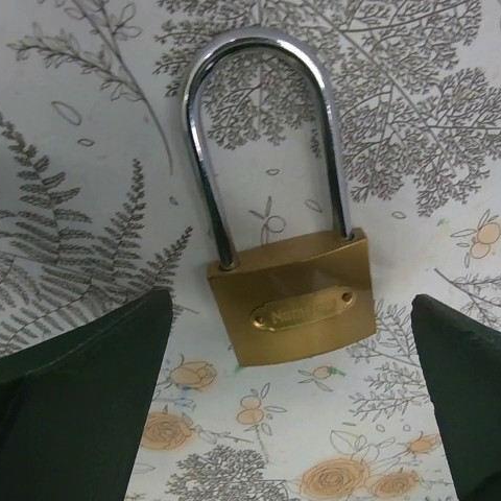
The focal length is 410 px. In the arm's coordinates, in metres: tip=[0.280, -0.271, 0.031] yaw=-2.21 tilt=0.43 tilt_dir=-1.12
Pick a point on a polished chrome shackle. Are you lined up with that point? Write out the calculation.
Polished chrome shackle: at (242, 39)
Where the gripper would land: (289, 303)
Gap right in the image: about -0.012 m
Gap up in the image: about 0.085 m
Image right, in the arm's axes = (cos(yaw), sin(yaw)) = (cos(-2.21), sin(-2.21)) = (-0.597, -0.803)
Image up, in the arm's axes = (-sin(yaw), cos(yaw)) = (0.803, -0.597)
Move = gap right * image right + gap up * image up = -0.012 * (-0.597, -0.803) + 0.085 * (0.803, -0.597) = (0.075, -0.041) m
New position = tip + move = (0.280, -0.271) + (0.075, -0.041) = (0.355, -0.312) m
Length of the move = sqrt(0.075^2 + (-0.041)^2) = 0.085 m
Lined up (within 0.02 m)? 0.085 >= 0.02, so no
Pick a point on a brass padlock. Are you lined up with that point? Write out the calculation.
Brass padlock: at (293, 296)
Where the gripper would land: (289, 303)
Gap right in the image: about 0.001 m
Gap up in the image: about 0.004 m
Image right, in the arm's axes = (cos(yaw), sin(yaw)) = (cos(-2.21), sin(-2.21)) = (-0.597, -0.803)
Image up, in the arm's axes = (-sin(yaw), cos(yaw)) = (0.803, -0.597)
Move = gap right * image right + gap up * image up = 0.001 * (-0.597, -0.803) + 0.004 * (0.803, -0.597) = (0.003, -0.003) m
New position = tip + move = (0.280, -0.271) + (0.003, -0.003) = (0.283, -0.274) m
Length of the move = sqrt(0.003^2 + (-0.003)^2) = 0.004 m
Lined up (within 0.02 m)? 0.004 < 0.02, so yes
